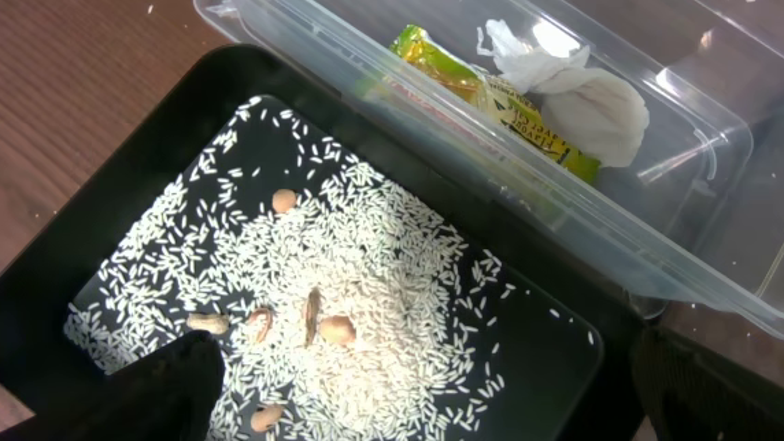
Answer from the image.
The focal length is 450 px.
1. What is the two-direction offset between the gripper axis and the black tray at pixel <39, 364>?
18.3 centimeters left and 9.3 centimeters down
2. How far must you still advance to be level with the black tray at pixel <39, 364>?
8.2 centimeters
